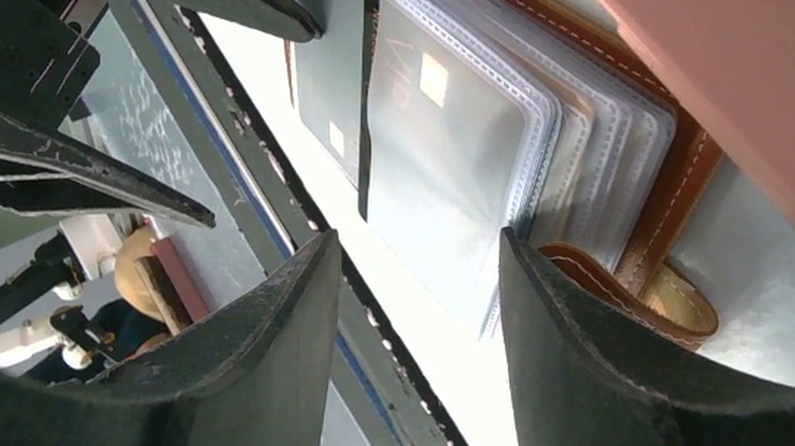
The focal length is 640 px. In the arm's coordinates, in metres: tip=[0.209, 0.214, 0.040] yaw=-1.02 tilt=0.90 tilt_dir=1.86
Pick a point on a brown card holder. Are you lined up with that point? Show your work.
Brown card holder: pixel (639, 277)
Spot straight below the gripper: (459, 222)
Offset right in the picture ~ 0.040 m
Offset up in the picture ~ 0.005 m (measured parallel to the ground, though from here the point appears below the landing spot)
Picture right, in the arm's axes = (cos(yaw), sin(yaw)) = (cos(-1.02), sin(-1.02)) = (0.523, -0.852)
Picture up, in the arm's axes = (-sin(yaw), cos(yaw)) = (0.852, 0.523)
Move = offset right * picture right + offset up * picture up = 0.040 * (0.523, -0.852) + 0.005 * (0.852, 0.523) = (0.025, -0.031) m
New position = tip + move = (0.209, 0.214) + (0.025, -0.031) = (0.234, 0.183) m
Distance to move = sqrt(0.025**2 + (-0.031)**2) = 0.040 m
Lined up (within 0.02 m)? 0.040 >= 0.02, so no
